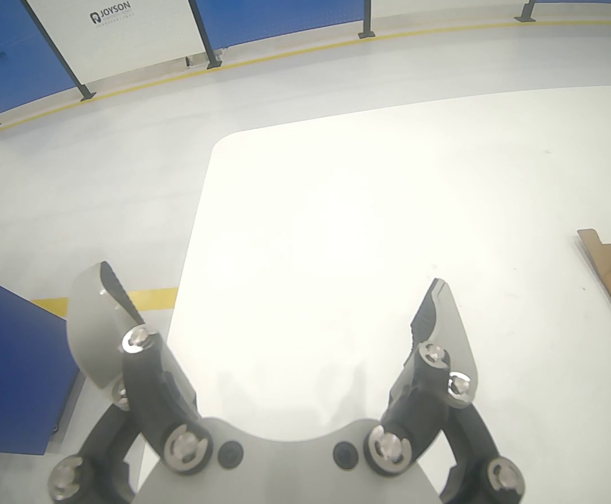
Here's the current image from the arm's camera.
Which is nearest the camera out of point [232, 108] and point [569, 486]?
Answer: Point [569, 486].
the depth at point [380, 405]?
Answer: Around 0.23 metres.
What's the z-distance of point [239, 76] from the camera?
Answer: Around 2.43 metres.
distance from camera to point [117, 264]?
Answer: Around 1.38 metres.
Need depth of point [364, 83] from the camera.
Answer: Around 2.04 metres.
